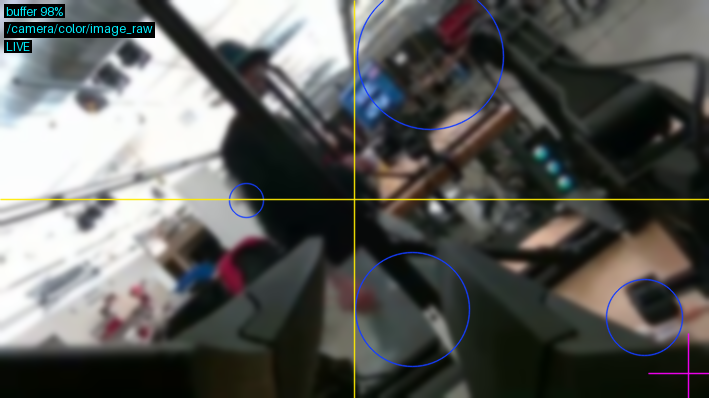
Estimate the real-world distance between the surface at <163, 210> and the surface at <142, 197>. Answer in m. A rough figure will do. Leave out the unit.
0.3
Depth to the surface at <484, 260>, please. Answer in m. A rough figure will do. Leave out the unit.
0.1
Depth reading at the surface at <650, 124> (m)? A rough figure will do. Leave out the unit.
0.4
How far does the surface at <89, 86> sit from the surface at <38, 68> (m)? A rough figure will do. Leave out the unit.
1.0
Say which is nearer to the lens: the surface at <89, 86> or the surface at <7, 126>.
surface at <7, 126>
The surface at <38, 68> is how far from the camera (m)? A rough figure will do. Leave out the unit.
2.3
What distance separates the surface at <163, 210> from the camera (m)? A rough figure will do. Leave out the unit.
4.9
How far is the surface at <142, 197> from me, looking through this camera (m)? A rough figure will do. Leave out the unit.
4.8
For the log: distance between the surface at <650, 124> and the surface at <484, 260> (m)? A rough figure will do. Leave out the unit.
0.4
